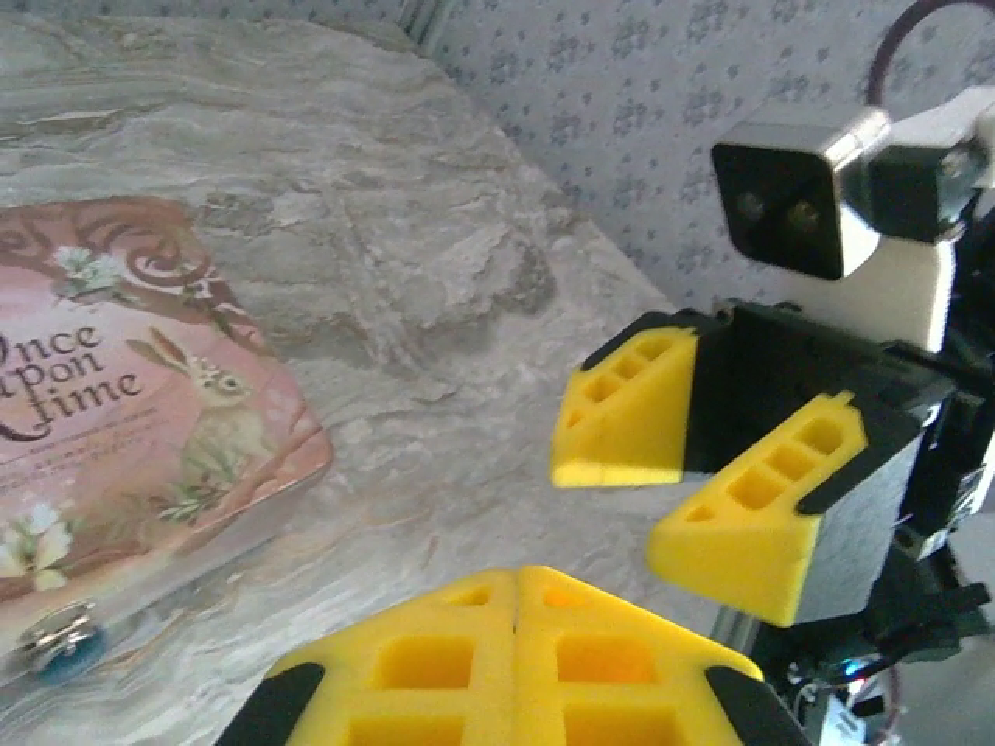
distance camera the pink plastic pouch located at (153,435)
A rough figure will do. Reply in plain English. The estimated depth of the pink plastic pouch located at (153,435) from the camera is 10 inches.
